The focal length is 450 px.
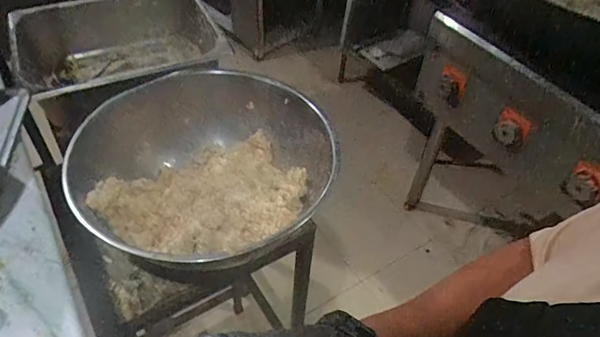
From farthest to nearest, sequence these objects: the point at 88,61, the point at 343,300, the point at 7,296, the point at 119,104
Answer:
the point at 343,300 > the point at 88,61 > the point at 119,104 > the point at 7,296

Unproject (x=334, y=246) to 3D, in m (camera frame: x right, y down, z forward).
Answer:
(0.106, 0.238, 1.379)

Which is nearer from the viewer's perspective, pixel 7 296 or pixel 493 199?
pixel 7 296

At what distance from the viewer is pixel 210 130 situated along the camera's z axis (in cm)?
66.2

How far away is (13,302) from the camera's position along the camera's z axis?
0.370 meters

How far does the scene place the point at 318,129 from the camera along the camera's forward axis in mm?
628

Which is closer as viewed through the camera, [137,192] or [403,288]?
[137,192]

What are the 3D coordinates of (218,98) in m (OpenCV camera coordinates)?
(-0.116, -0.101, 0.646)

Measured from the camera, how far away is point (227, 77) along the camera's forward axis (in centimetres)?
63.1

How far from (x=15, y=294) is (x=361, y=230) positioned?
3.669ft

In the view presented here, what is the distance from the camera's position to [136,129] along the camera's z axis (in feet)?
2.007

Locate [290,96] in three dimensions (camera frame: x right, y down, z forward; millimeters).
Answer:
(-13, -99, 620)

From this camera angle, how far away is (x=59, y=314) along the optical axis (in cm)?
36.6

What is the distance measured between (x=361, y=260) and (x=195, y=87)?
92.5 centimetres

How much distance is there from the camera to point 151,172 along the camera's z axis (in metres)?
0.635

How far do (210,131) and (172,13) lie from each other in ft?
1.086

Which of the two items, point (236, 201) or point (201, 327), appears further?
point (201, 327)

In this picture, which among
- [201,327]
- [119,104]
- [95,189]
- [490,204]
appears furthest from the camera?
[490,204]

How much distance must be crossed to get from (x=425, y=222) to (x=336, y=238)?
324mm

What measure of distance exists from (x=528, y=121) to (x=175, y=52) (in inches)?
27.10

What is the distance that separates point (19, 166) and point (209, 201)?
199mm

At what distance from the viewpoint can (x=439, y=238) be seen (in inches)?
57.84

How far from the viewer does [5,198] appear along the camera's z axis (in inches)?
17.13
